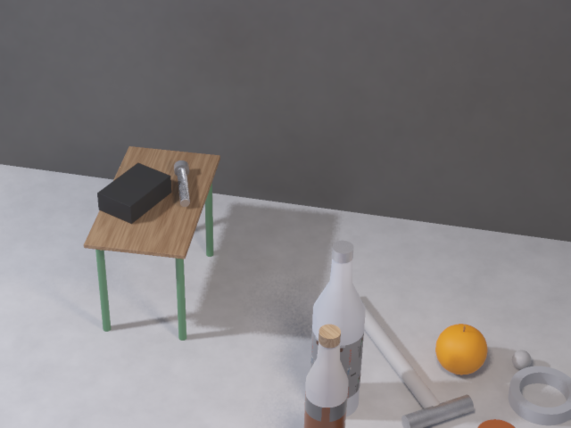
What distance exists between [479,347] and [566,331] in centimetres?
20.7

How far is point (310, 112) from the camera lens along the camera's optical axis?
2.171 meters

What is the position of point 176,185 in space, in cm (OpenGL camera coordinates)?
(-17.8, 4.6, -200.0)

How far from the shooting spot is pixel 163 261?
2152mm

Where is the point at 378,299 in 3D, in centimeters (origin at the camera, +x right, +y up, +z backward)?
(15.8, -14.5, -208.2)

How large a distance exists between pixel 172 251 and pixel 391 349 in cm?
38.3

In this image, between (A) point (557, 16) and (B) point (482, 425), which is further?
(A) point (557, 16)

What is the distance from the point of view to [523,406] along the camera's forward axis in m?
1.851

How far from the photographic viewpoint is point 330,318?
1.745 m

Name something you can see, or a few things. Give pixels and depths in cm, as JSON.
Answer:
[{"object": "ball", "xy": [521, 359], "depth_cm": 193.1}, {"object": "bottle", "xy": [326, 383], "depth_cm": 169.6}]

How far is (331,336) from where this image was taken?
1.662 metres

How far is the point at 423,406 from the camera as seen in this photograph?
6.113ft

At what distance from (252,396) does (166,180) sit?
36.8cm

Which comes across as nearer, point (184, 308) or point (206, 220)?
point (184, 308)

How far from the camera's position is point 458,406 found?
184.9cm

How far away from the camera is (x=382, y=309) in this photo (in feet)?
6.758

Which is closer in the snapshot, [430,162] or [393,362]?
[393,362]

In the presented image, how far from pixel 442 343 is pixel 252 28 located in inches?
24.72
